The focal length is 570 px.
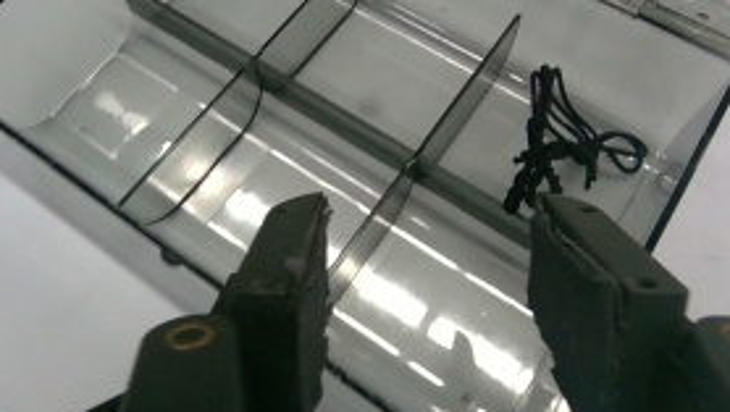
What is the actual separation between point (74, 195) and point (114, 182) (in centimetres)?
1.3

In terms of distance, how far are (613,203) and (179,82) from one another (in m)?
0.150

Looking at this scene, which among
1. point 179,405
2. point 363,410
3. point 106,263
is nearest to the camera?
point 179,405

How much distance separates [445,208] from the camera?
174 millimetres

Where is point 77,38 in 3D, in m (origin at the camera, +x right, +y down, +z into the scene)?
(-0.096, -0.056, 0.193)

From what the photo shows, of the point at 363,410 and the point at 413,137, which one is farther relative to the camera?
the point at 413,137

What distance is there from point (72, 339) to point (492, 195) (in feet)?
0.434

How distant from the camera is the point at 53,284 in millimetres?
175

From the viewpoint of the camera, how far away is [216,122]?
7.43 inches

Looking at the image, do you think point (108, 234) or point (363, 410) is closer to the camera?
point (363, 410)

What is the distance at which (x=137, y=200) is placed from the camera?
0.180m

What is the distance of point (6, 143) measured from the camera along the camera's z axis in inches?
7.64

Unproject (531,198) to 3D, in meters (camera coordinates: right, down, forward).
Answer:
(0.051, -0.002, 0.173)

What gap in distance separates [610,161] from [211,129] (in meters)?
0.129

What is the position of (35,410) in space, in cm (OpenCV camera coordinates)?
(-9.2, 5.7, 16.1)

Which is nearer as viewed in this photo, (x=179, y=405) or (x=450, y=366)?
(x=179, y=405)

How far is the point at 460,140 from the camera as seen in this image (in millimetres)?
185

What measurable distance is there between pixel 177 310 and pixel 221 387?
116 millimetres

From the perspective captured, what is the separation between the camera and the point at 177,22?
190 mm

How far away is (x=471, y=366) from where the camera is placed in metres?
0.158

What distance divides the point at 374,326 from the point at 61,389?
0.090 m

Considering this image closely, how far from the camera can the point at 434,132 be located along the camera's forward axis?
6.50 inches

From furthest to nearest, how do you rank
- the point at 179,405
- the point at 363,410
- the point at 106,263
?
the point at 106,263 → the point at 363,410 → the point at 179,405
